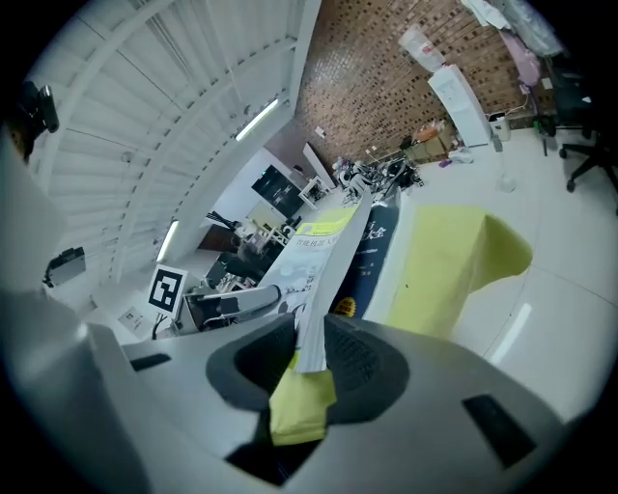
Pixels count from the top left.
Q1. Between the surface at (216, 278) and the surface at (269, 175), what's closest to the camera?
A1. Pretty sure it's the surface at (216, 278).

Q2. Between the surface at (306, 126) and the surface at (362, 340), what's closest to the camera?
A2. Pretty sure it's the surface at (362, 340).

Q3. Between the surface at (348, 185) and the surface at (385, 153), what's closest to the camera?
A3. Pretty sure it's the surface at (385, 153).

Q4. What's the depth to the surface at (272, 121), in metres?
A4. It's 3.15 m away.

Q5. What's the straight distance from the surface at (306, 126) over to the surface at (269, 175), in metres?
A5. ~2.46 m

